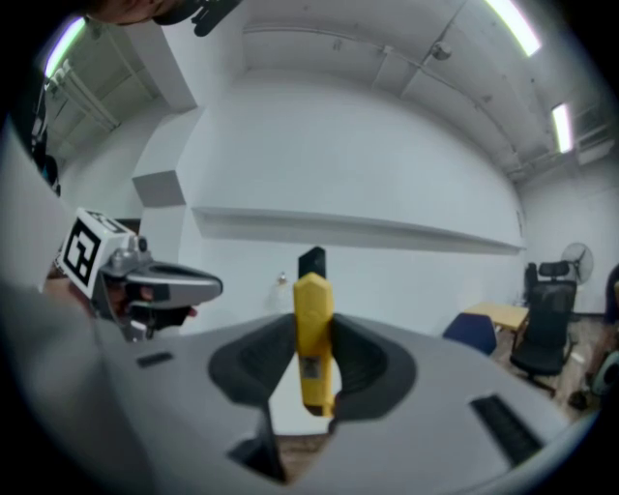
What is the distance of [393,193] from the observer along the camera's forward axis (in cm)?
84.6

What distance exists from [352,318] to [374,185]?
0.926 metres

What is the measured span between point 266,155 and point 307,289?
3.010 ft

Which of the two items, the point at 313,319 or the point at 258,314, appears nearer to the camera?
the point at 313,319

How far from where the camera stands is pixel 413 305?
37.27 inches

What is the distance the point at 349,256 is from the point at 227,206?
78.7cm

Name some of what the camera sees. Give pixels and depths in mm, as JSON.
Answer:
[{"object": "yellow plastic utility knife", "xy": [312, 333], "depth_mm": 100}]

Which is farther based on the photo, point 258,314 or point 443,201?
point 443,201

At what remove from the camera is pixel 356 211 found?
0.794 metres

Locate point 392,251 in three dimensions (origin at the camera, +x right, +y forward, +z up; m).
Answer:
(0.574, 0.977, -0.057)

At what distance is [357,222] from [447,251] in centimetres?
97.5

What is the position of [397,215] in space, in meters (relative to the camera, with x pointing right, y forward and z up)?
(0.526, 0.828, 0.180)

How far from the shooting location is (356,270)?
0.926 m

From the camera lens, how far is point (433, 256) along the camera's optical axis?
102.4 centimetres

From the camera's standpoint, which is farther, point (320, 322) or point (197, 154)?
point (197, 154)

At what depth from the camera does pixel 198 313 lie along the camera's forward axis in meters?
0.763

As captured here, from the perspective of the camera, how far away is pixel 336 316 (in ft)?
0.327

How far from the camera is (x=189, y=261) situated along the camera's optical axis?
70.3 centimetres
